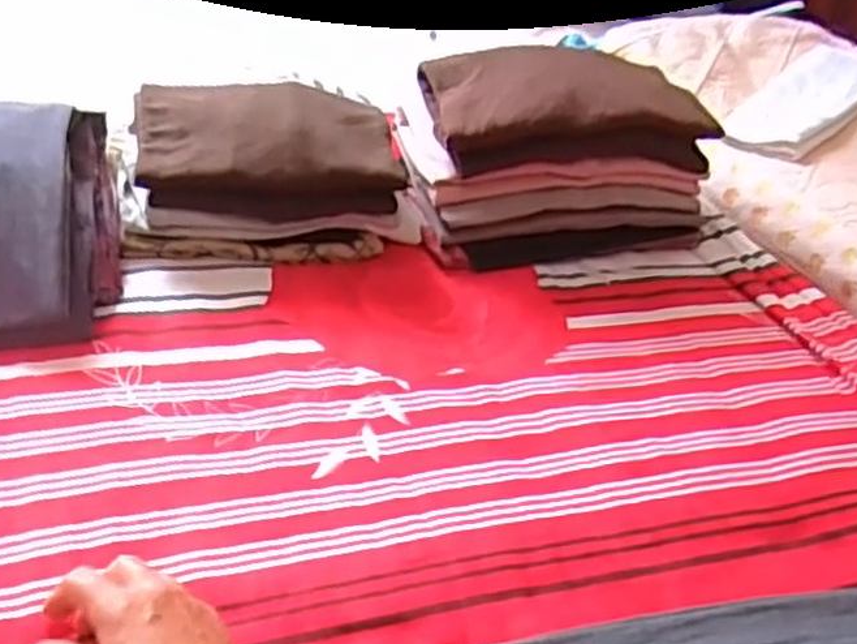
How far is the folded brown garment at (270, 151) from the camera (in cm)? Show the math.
Opposite edges: (134, 179), (407, 175)
True size ~ 25.0 cm
Apparent size = sqrt((407 - 134)**2 + (179 - 175)**2) = 273 px
Focal length ~ 860 px
Distance = focal length * true size / apparent size = 860 * 25.0 / 273 = 78.8 cm
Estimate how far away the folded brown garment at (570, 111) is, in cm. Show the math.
Opposite edges: (432, 126), (719, 122)
True size ~ 28.0 cm
Apparent size = sqrt((719 - 432)**2 + (126 - 122)**2) = 287 px
Distance = focal length * true size / apparent size = 860 * 28.0 / 287 = 83.9 cm
